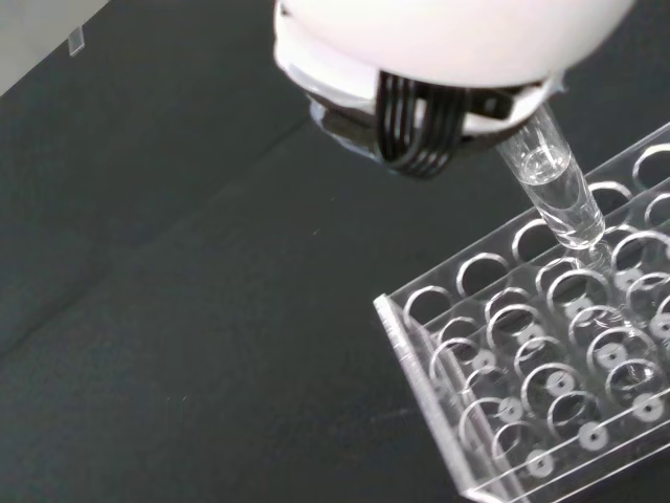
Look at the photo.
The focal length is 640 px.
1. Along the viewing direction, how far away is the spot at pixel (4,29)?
74.1 cm
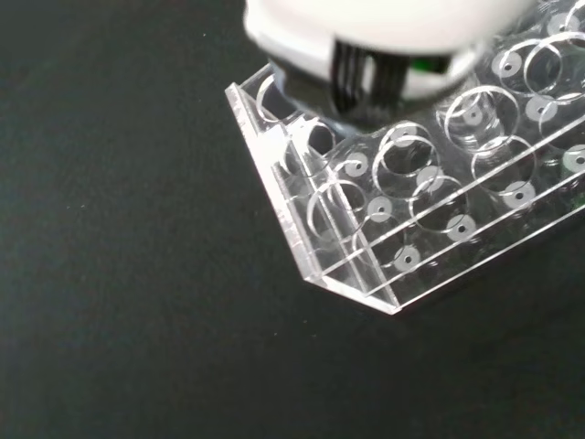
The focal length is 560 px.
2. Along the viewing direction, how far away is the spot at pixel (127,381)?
28.2 cm
